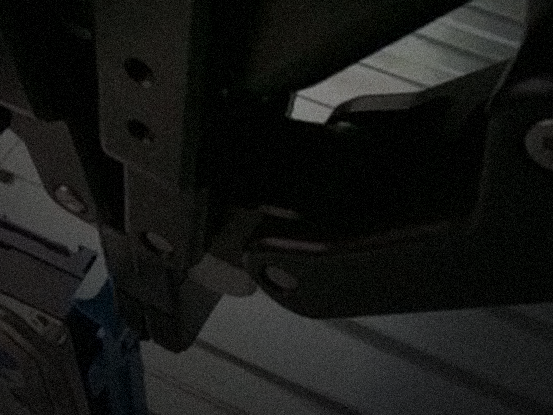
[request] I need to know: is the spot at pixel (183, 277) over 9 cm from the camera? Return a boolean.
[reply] True
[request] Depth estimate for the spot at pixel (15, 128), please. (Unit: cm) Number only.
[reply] 11.7
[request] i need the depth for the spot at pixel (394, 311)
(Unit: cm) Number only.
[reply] 10.9
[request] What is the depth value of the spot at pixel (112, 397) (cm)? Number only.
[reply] 22.6
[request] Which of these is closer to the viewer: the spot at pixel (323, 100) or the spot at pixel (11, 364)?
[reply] spot at pixel (11, 364)
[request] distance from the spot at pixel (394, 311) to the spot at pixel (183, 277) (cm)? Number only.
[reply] 4.4
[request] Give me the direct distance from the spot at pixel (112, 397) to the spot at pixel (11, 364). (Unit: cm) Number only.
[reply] 3.0
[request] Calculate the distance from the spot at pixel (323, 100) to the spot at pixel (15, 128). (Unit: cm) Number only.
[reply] 34.9
